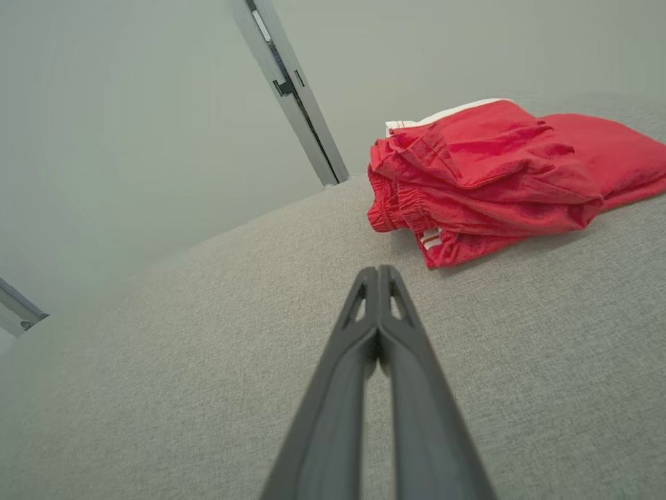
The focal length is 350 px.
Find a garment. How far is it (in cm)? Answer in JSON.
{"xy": [494, 176], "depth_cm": 23.3}
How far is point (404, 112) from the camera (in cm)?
80.2
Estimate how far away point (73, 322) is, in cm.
49.3
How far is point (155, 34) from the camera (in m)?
0.684
